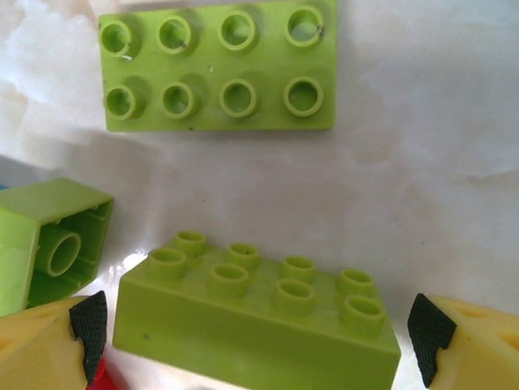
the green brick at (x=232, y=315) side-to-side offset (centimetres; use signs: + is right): -0.6
